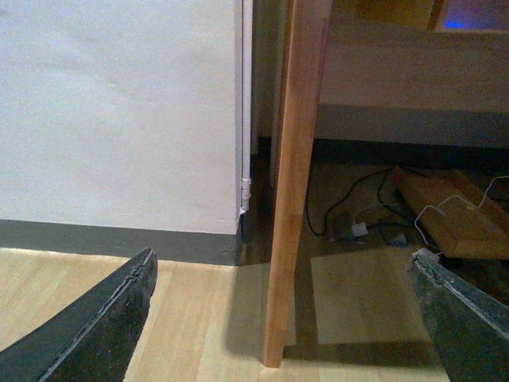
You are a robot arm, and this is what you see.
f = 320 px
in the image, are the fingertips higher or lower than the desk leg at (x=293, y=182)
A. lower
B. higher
A
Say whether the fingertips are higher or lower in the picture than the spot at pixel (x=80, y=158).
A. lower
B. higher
A
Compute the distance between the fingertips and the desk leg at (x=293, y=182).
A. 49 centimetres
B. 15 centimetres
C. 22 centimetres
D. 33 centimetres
D
